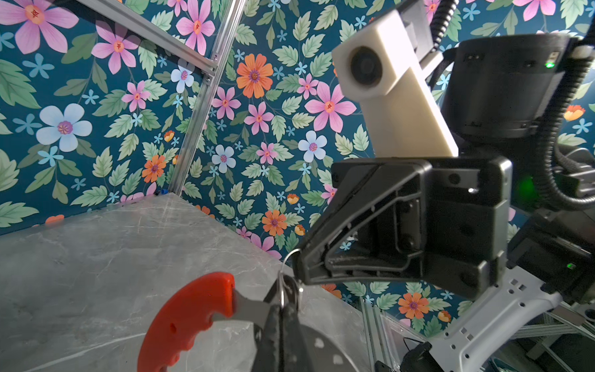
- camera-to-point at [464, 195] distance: 13 cm.
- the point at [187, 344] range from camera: 12 cm.
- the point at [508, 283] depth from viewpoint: 38 cm.
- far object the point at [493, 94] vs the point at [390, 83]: The point at [493, 94].
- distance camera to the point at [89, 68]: 38 cm.
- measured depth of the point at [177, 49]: 51 cm.
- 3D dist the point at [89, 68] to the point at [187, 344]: 50 cm.
